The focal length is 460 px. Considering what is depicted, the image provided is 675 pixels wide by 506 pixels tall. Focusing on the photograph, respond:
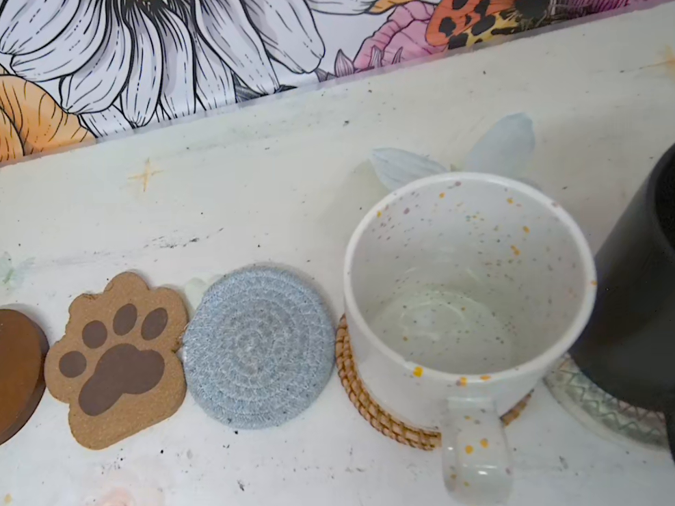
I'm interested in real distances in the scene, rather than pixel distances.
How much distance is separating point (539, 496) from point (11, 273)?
415mm

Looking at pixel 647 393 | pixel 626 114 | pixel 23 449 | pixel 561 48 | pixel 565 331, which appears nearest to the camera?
pixel 565 331

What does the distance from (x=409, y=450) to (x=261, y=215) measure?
0.189 meters

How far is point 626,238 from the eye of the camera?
0.219 m

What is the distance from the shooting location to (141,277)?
340mm

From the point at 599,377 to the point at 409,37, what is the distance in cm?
28.8

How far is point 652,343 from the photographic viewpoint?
220mm

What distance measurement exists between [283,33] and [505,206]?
26.1cm

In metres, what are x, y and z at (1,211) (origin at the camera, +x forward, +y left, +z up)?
(0.398, 0.329, 0.042)

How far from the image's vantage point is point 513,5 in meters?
0.426

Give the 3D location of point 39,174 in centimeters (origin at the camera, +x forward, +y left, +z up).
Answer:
(41.6, 29.5, 7.6)

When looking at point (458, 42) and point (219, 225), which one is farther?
point (458, 42)

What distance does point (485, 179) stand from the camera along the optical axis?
0.738 feet

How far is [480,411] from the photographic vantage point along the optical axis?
7.26 inches

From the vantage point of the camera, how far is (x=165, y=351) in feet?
0.976

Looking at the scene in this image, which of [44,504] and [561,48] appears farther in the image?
[561,48]

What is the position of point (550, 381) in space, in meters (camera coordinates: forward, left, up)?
(0.273, -0.108, -0.067)

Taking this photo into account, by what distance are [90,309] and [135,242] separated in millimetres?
65

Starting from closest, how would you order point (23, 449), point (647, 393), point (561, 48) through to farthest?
point (647, 393) < point (23, 449) < point (561, 48)

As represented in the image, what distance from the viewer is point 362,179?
0.363m

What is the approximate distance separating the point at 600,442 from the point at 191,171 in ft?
1.069

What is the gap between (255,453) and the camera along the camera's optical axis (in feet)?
0.866
